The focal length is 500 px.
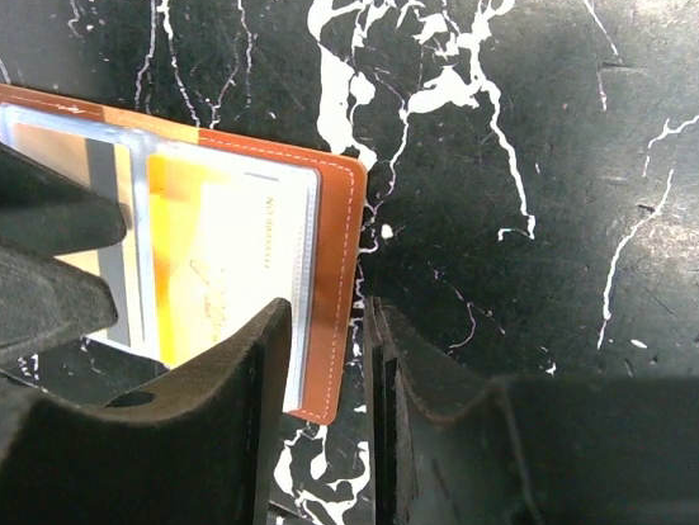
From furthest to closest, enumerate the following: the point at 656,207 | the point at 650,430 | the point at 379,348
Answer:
the point at 656,207
the point at 379,348
the point at 650,430

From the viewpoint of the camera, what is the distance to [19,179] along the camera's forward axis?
0.523ft

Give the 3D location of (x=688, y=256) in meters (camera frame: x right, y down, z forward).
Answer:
(0.088, -0.001, 0.128)

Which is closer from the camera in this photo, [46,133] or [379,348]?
[379,348]

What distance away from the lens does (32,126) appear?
18.5cm

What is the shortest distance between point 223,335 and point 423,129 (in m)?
0.104

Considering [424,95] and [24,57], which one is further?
[24,57]

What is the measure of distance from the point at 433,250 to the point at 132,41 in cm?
12.1

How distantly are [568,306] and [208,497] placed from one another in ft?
0.381

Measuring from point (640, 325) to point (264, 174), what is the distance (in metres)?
0.120

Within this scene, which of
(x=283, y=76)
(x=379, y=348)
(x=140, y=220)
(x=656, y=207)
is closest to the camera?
(x=379, y=348)

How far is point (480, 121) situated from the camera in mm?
134

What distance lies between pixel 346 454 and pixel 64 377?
15.4 cm

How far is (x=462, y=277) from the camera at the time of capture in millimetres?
153

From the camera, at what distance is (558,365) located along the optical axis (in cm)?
15.2

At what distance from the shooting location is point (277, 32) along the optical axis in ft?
0.475

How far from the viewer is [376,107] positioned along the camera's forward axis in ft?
0.468

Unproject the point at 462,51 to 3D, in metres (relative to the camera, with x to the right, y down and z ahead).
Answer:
(0.030, -0.055, 0.129)

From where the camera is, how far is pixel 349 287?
0.167 m

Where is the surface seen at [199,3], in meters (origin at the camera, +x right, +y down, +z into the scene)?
(-0.046, -0.079, 0.150)

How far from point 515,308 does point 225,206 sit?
9.9cm

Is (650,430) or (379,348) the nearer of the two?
(650,430)

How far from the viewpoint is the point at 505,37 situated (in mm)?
124
